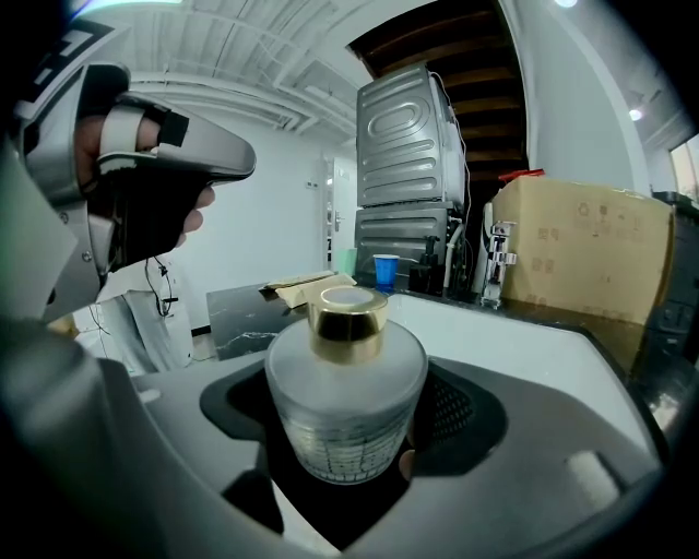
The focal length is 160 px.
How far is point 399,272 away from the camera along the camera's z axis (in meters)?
0.780

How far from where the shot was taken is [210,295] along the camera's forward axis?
0.310 meters

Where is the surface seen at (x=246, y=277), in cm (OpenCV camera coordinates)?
(-121.5, 5.2, 175.5)

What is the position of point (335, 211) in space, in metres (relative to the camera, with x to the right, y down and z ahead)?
(-0.219, -0.948, 2.430)

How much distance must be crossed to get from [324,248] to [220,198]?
1.536 metres

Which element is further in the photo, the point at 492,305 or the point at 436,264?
the point at 436,264

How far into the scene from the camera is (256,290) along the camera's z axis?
354mm

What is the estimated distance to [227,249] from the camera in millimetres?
1568

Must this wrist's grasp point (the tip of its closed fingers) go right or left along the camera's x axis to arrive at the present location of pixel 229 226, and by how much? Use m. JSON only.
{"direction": "left", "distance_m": 1.311}

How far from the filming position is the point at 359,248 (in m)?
0.921

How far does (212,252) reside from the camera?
1.457 m

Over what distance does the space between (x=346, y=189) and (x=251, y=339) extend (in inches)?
109.73

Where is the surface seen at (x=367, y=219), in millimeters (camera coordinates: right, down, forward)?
(92, -285, 856)

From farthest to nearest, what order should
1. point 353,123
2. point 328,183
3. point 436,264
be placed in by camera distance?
point 328,183, point 353,123, point 436,264

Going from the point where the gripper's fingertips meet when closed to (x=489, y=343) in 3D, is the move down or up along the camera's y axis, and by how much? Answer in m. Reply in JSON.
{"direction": "down", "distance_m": 0.092}

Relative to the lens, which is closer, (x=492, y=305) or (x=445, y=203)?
(x=492, y=305)

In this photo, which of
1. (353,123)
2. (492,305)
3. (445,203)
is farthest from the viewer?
(353,123)

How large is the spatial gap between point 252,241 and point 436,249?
1887 millimetres

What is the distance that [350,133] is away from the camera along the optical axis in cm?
205.2

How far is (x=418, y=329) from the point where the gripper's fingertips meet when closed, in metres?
0.335

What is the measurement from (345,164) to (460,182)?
238.4 cm

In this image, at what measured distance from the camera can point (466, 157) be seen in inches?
52.85

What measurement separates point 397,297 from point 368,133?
894 mm

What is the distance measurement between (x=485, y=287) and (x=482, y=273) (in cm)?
100.9

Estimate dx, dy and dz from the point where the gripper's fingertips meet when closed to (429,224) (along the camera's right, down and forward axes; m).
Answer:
(0.344, -0.261, 0.542)

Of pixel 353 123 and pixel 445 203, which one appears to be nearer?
pixel 445 203

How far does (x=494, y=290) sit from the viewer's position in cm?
29.1
